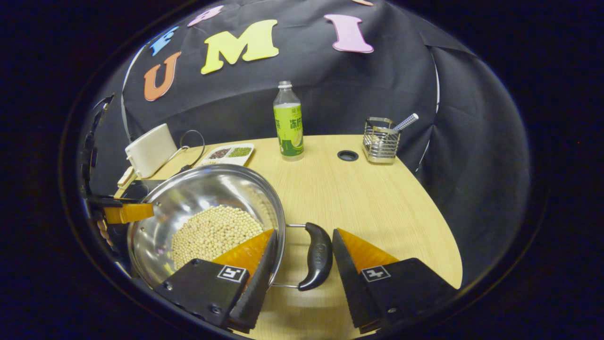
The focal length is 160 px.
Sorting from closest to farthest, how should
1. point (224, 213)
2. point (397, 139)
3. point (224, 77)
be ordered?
point (224, 213)
point (397, 139)
point (224, 77)

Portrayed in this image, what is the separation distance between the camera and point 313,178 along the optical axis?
0.31m

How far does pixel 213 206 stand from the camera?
221 millimetres

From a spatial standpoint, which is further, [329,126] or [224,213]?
[329,126]

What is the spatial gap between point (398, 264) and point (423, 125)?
74.2cm

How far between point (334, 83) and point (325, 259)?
1.961 feet

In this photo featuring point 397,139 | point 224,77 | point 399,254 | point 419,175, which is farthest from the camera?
point 419,175

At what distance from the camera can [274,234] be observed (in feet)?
0.43

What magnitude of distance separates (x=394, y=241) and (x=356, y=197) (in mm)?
111

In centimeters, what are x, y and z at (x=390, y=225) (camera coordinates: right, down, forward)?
(13.3, 8.9, 18.8)

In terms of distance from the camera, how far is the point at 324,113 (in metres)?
0.55

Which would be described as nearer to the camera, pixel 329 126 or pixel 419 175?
pixel 329 126

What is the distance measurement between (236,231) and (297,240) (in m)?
0.09

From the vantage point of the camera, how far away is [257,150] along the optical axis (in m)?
0.44

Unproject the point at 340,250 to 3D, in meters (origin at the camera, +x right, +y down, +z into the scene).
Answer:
(0.031, 0.072, 0.107)

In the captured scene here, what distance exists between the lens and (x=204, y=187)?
0.719 ft

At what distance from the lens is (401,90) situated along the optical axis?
434 mm

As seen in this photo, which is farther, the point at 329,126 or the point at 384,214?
the point at 329,126

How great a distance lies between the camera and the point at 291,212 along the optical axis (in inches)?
9.22

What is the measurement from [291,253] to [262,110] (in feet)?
1.85

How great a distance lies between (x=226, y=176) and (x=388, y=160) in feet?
1.12

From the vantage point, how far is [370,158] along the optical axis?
1.074 feet

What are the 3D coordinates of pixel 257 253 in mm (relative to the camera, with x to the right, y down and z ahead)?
(-35, 69, 98)
